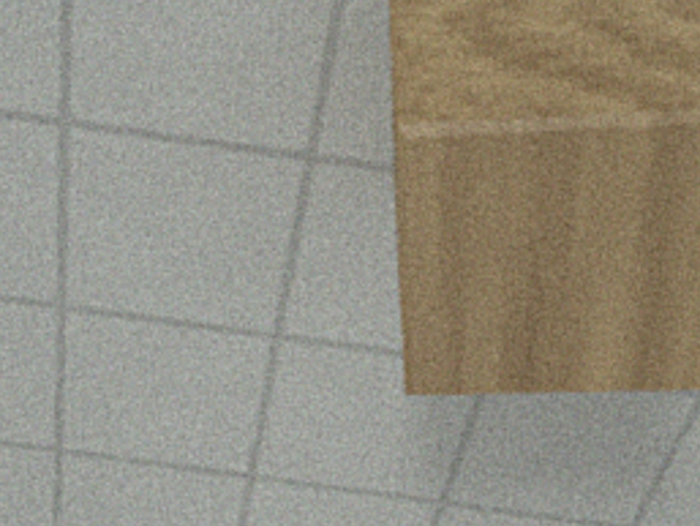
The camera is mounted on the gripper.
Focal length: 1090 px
The point at (333,31) — depth? Reply in plain English.
It's roughly 18.9 centimeters from the lens.
Give me the range from the camera to the block at (581,173). Reply in plain English.
Somewhere near 14.7 centimeters.
How far is the block at (581,173) to the point at (483,279)? Reply in plain English.
About 2.2 centimeters apart.
What's the spatial distance between the point at (502,99) and the point at (333,31)? Reply in plain English.
5.2 centimeters
Please report the distance between the lens and the point at (502,99). Reply in plain English.
Somewhere near 14.7 centimeters.
please estimate depth for the point at (437,183)
Reply in plain English.
I'd estimate 14.8 centimeters.
